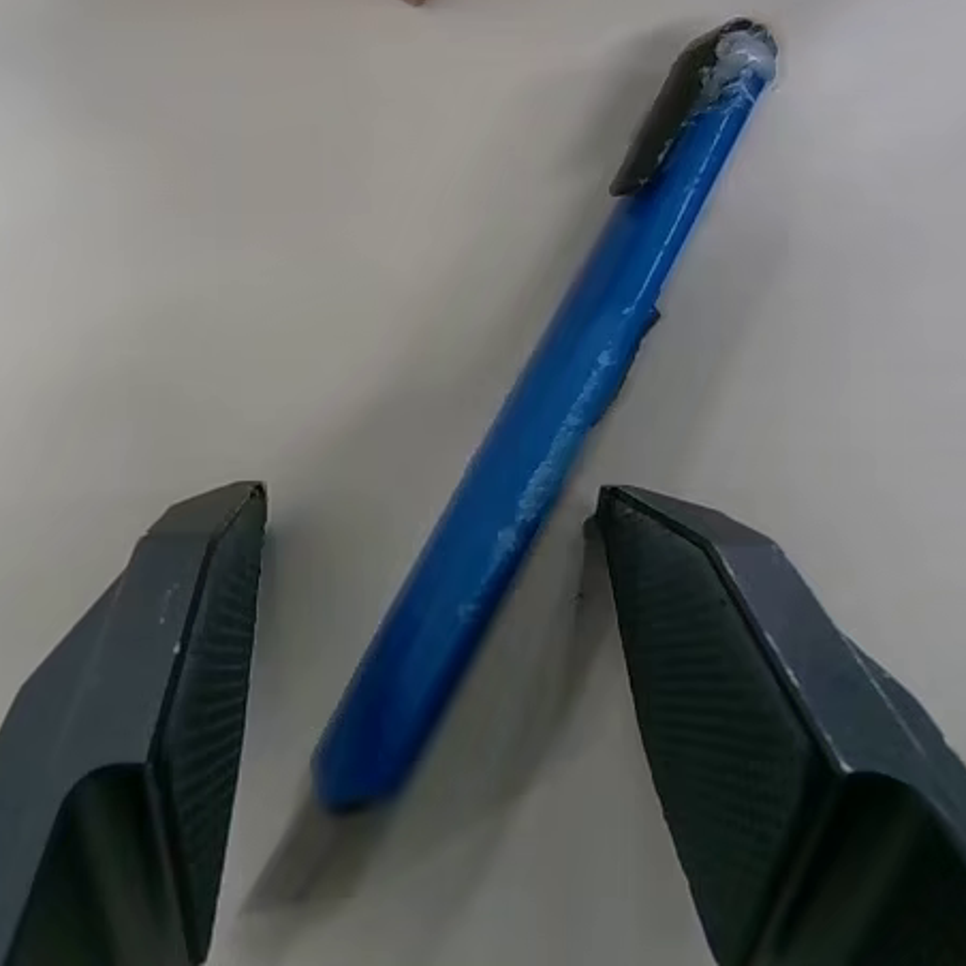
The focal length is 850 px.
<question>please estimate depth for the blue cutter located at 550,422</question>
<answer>Around 10.3 cm</answer>
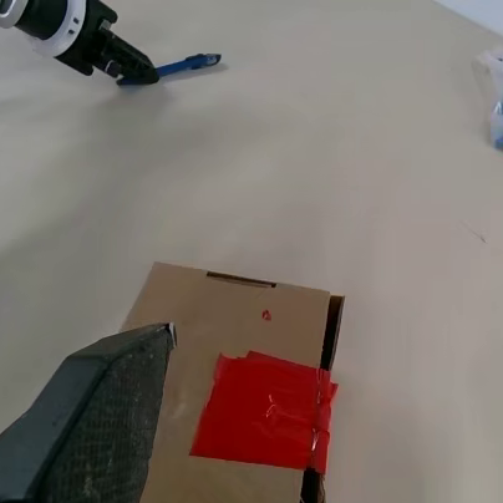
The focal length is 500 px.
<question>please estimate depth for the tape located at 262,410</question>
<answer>Around 19.5 cm</answer>
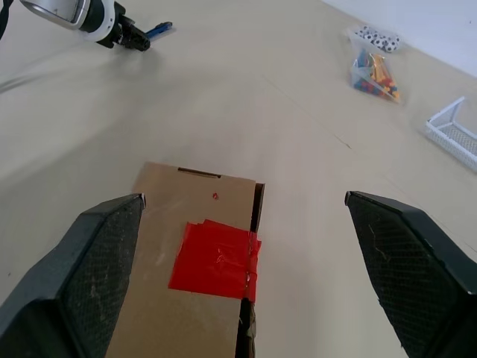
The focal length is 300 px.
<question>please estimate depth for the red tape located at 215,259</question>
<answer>Around 18.4 cm</answer>
